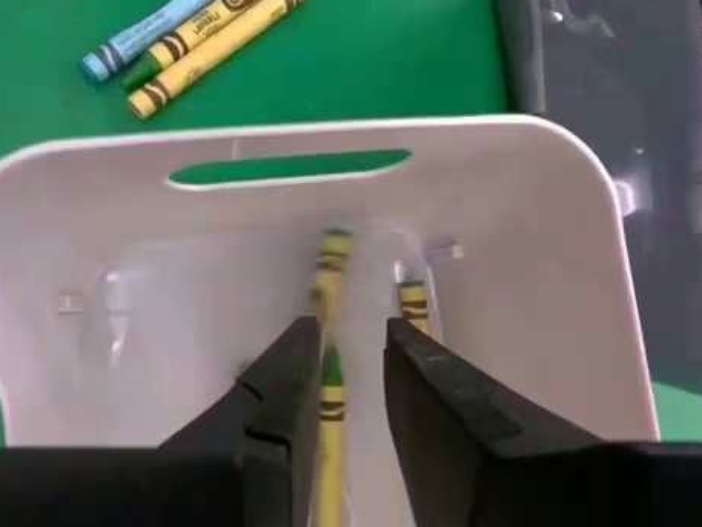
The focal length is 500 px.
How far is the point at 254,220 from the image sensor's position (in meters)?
0.159

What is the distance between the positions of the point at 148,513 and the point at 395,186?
0.120 m

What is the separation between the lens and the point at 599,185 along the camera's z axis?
11.6 centimetres

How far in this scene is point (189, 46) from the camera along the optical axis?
0.163m

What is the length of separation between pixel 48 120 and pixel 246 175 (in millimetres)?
66

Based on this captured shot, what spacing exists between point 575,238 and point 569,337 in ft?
0.084

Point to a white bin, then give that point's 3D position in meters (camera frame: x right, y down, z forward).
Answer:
(132, 232), at (-0.065, -0.009, 0.145)

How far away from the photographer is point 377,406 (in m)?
0.174

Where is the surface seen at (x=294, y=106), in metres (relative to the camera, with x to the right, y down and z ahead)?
(-0.021, -0.057, 0.180)

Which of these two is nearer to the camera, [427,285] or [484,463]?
[484,463]

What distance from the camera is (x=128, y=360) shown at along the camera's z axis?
0.495 ft

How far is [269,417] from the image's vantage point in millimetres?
64

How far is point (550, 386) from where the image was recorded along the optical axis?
140mm

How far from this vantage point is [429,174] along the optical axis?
13.5 centimetres

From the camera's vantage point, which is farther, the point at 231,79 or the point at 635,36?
the point at 635,36

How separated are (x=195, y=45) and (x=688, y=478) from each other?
0.566 feet

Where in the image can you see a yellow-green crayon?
(326, 318)

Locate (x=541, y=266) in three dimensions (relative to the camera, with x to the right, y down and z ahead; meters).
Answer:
(0.050, 0.001, 0.137)

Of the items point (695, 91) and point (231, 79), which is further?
point (695, 91)
